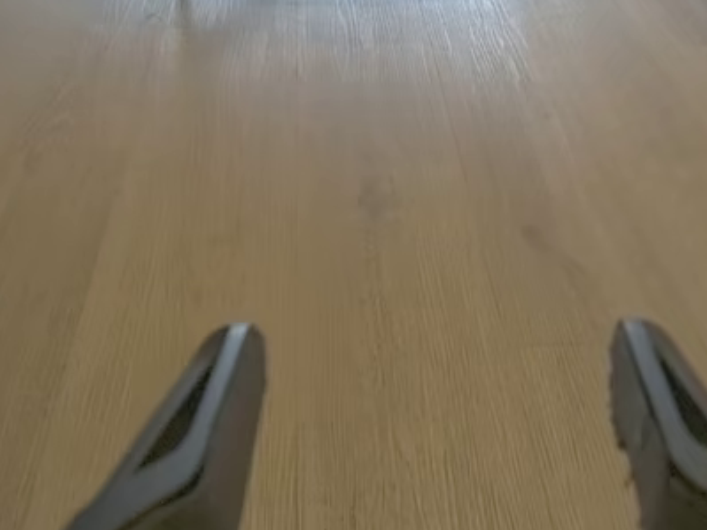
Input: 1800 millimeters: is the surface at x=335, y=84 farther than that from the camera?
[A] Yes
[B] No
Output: [B]
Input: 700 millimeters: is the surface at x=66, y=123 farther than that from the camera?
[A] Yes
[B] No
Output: [A]
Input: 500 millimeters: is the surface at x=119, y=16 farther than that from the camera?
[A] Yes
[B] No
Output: [A]
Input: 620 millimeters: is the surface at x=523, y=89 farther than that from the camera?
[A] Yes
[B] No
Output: [A]
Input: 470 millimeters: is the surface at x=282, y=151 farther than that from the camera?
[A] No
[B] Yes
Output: [B]
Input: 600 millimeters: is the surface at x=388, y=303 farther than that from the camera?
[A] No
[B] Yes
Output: [B]
